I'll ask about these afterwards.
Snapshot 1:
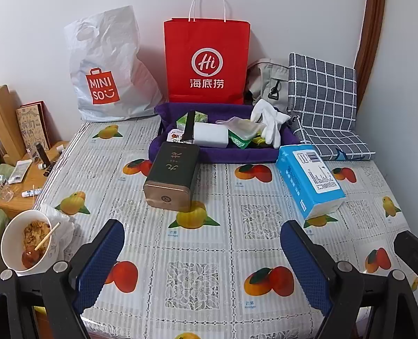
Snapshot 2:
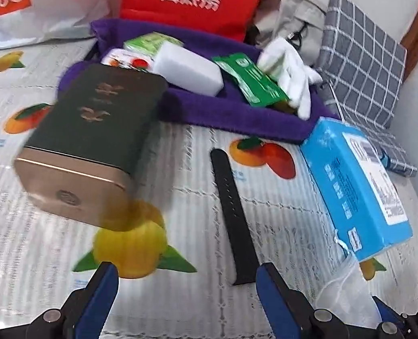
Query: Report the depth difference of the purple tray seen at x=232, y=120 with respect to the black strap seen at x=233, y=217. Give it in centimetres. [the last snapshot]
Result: 5.4 cm
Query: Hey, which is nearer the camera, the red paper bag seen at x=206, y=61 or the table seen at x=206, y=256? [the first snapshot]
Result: the table
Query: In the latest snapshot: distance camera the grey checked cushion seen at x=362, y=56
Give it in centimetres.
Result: 37.5 cm
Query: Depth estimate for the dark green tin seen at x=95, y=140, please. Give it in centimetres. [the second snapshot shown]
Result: 13.7 cm
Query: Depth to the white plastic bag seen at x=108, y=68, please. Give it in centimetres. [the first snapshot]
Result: 43.7 cm
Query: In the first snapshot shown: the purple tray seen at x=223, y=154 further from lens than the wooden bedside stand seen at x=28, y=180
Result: no
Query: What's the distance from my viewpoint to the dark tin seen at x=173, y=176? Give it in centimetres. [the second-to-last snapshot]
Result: 36.0 cm
